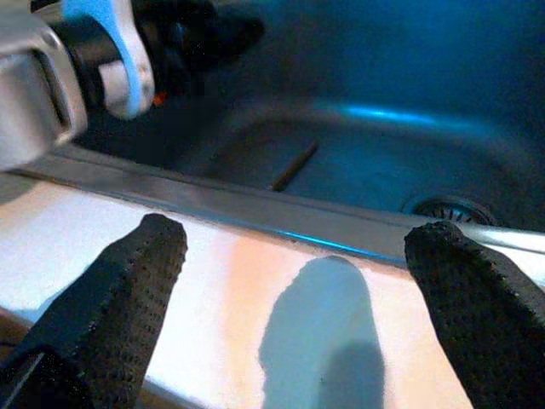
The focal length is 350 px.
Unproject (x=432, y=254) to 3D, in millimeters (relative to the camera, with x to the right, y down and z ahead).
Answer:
(42, 14, 88)

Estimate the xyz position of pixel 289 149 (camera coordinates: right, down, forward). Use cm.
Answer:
(2.5, -6.8, 46.5)

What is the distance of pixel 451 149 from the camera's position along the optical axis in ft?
1.377

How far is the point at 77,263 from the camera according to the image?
0.482 ft

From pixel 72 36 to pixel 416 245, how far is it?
18.1cm

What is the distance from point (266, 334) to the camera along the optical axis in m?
0.115

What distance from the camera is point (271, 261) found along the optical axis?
134mm

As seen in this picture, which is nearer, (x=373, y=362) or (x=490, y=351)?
(x=490, y=351)

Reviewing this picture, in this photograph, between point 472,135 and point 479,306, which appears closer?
point 479,306

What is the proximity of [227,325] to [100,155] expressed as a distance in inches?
5.62

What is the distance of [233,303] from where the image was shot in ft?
0.405

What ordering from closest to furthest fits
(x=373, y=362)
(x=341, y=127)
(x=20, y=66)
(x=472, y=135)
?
(x=373, y=362), (x=20, y=66), (x=472, y=135), (x=341, y=127)

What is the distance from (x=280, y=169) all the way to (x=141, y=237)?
1.198 ft

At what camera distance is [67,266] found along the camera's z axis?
0.147 metres

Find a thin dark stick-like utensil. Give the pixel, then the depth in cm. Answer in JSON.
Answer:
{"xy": [294, 164], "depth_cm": 44.4}

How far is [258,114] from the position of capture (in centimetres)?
51.5

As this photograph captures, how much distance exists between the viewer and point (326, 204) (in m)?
0.155

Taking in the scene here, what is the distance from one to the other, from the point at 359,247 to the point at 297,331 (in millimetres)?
40
